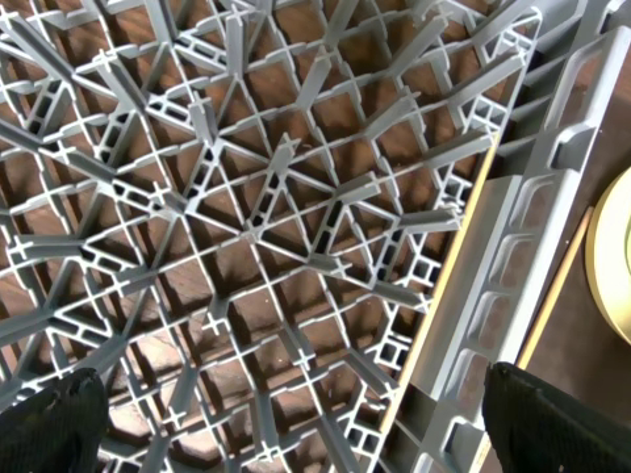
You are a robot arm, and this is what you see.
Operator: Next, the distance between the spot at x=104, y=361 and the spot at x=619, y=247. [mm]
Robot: Around 402 millimeters.
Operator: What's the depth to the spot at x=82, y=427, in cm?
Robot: Estimated at 8 centimeters.
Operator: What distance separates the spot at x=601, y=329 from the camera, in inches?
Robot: Depth: 14 inches.
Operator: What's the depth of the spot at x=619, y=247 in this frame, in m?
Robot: It's about 0.37 meters away.
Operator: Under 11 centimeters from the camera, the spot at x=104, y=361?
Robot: no
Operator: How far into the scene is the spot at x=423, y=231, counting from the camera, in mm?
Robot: Estimated at 304 millimeters.
